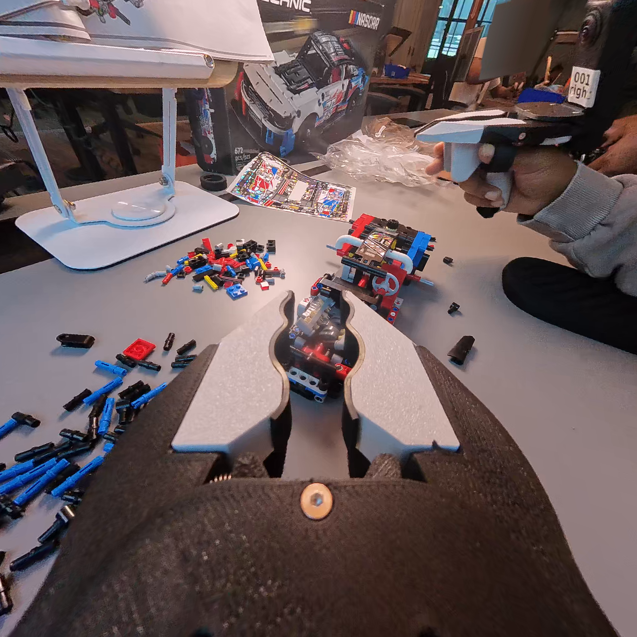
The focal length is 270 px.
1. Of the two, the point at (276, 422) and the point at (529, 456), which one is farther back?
the point at (529, 456)
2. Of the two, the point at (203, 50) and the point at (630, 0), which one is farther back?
the point at (203, 50)
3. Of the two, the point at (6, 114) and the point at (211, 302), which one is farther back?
the point at (6, 114)
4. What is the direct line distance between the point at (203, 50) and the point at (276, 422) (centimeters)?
41.2 centimeters
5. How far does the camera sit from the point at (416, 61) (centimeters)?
471.0 centimeters
